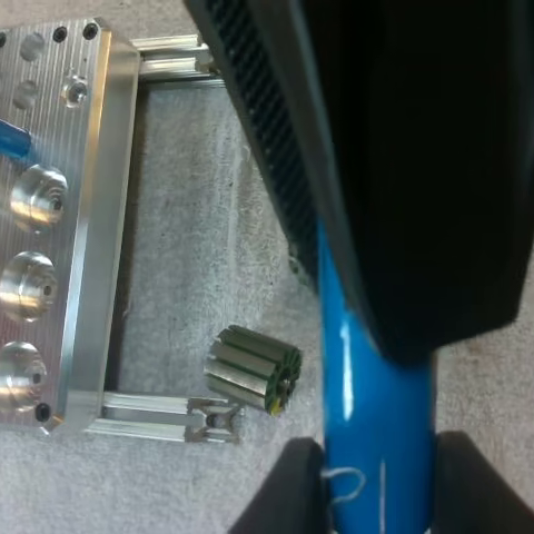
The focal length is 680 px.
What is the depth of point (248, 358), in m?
0.367
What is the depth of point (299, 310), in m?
0.400
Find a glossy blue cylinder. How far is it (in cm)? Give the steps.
Location: (379, 403)
Endpoints: (324, 383), (433, 379)
Size in pixels = √((433 − 324)² + (383 − 379)²) = 109 px
True size ≈ 1.4 cm
Distance from the camera = focal length × true size ÷ size in pixels = 680 × 1.4 ÷ 109 = 8.7 cm
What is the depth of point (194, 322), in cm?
42.0
